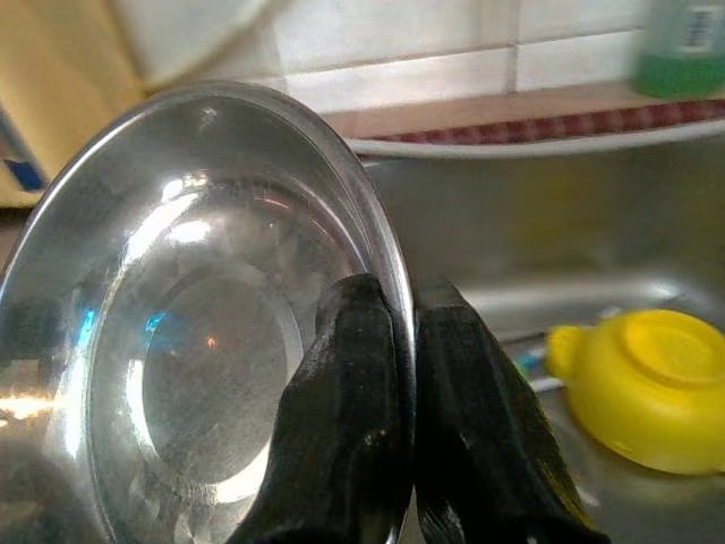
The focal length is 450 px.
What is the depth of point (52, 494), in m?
0.15
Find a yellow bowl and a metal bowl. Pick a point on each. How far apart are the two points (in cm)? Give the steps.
Yellow bowl: pixel (642, 374), depth ≈ 27.5 cm
Metal bowl: pixel (177, 257), depth ≈ 16.1 cm
Gap across the image ≈ 24.8 cm
Depth gap = 27.5 - 16.1 = 11.4 cm
Total distance = √(gap across the image² + depth gap²) = √(24.8² + 11.4²) = 27.3 cm
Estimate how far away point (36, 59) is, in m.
0.24
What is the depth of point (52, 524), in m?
0.14
